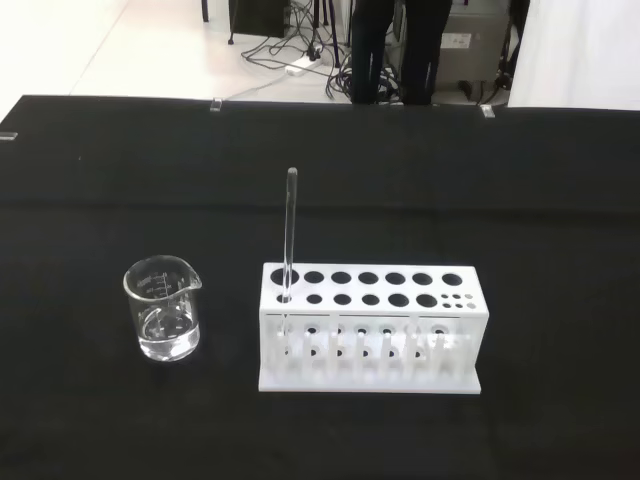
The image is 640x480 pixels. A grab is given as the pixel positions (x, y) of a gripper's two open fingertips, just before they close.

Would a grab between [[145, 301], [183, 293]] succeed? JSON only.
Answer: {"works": false, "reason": "too_narrow"}

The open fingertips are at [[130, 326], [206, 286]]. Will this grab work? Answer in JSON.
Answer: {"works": true}

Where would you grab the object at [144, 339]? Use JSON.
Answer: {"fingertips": [[118, 306], [208, 288]]}

